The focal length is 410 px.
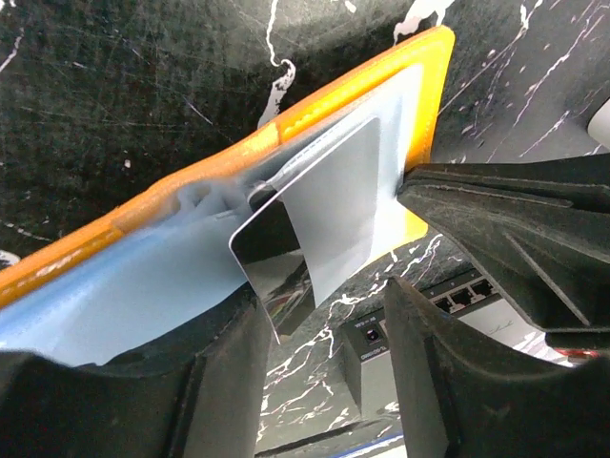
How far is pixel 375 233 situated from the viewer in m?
0.162

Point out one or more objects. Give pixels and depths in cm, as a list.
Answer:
- silvery credit card (339, 205): 13.3 cm

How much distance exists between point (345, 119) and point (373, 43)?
0.026m

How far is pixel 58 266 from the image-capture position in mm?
105

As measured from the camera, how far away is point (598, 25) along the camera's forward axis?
0.142 meters

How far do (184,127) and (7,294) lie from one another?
0.194ft

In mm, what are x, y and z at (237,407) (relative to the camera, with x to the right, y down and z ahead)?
(-15, 42, 96)

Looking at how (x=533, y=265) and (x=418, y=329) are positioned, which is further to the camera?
(x=533, y=265)

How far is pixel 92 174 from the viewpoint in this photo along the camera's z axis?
0.114 meters

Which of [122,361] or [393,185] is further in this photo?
[393,185]

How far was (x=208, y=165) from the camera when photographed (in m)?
0.107

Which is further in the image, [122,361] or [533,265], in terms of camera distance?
[533,265]

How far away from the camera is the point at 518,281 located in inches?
6.00

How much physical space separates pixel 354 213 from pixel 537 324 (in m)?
0.085

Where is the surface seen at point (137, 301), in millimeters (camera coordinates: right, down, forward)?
(-47, 20, 119)

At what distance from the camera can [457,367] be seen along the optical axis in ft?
0.216

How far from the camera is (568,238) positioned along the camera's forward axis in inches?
4.51

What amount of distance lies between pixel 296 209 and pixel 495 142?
101 mm
